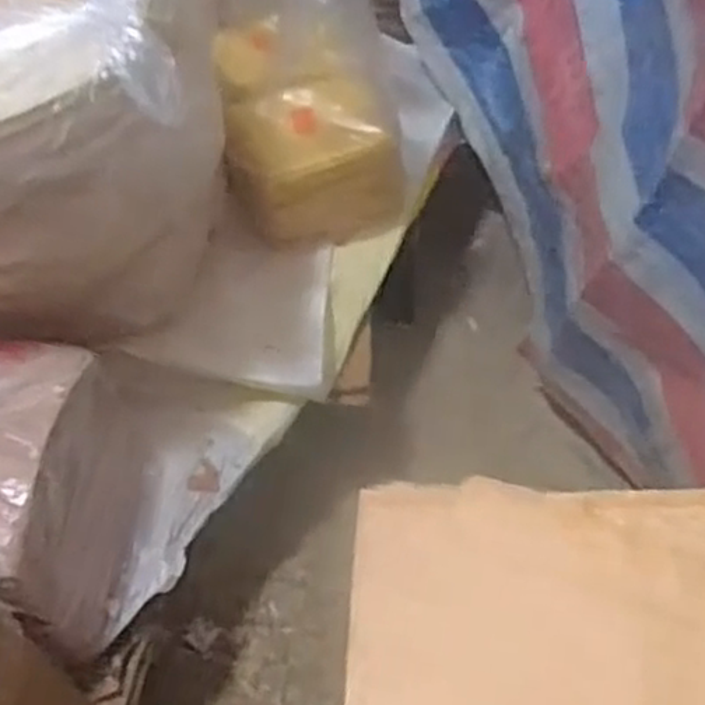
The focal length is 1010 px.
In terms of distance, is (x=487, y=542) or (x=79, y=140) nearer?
(x=487, y=542)

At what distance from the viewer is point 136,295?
1331mm

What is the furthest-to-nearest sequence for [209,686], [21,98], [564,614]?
[209,686] > [21,98] > [564,614]

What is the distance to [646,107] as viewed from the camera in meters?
1.361

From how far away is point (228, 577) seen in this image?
142.4 cm

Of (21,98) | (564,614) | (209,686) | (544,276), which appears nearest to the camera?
(564,614)

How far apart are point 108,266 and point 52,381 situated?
8.76 inches

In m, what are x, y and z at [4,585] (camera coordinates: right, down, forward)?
(-0.335, 0.225, 0.980)

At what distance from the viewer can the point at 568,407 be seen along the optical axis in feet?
5.025

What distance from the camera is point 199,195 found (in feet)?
4.366

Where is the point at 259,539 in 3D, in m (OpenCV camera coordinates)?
(-0.133, 0.269, 1.449)

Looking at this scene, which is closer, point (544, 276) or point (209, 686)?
point (209, 686)

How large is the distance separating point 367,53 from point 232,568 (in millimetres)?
747

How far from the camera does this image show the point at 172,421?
1333 millimetres

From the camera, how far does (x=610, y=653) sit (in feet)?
2.012

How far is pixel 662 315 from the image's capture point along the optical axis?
1.252m

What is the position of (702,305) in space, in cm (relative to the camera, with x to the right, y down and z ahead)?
(41.6, -5.6, 118.8)

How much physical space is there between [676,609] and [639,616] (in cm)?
2.6

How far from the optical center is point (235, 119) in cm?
140.7

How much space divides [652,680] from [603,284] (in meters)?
0.819

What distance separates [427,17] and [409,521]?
3.996 ft

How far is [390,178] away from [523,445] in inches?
18.38
